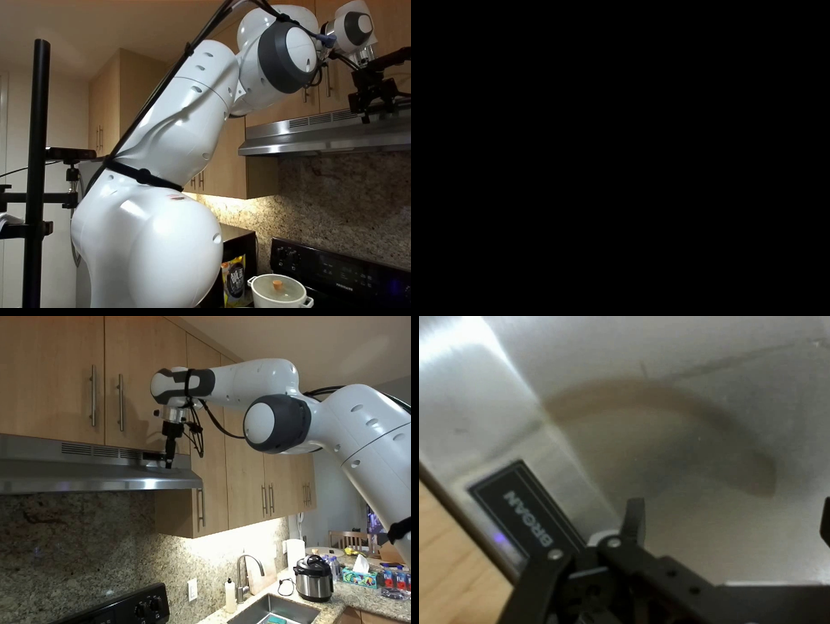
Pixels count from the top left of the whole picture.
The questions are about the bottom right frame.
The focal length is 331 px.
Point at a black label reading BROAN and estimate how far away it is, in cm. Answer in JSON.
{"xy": [527, 508], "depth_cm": 15.0}
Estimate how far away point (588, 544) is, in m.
0.167
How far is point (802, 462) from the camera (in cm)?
17.6
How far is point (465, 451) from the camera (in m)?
0.137
